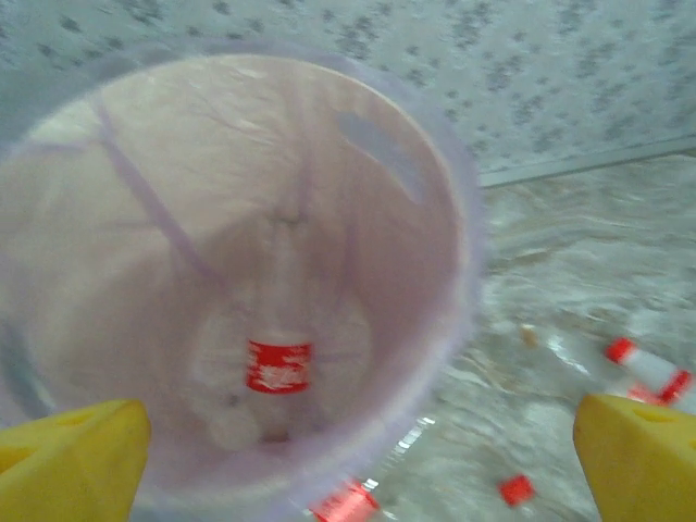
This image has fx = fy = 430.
<question>In a list sorted by decreasing x-coordinate, would an object exactly at the image centre come after or before the bin located at <462, 228>?
(A) after
(B) before</question>
<answer>A</answer>
<question>Which way should the camera pan to bring the bin located at <462, 228> to the middle of the frame: left or right?
(A) right
(B) left</question>
<answer>A</answer>
<question>In a left-right flipped copy of this image, is the gripper to the left or right of the red label located at <277, 364>?
(A) right
(B) left</question>
<answer>B</answer>
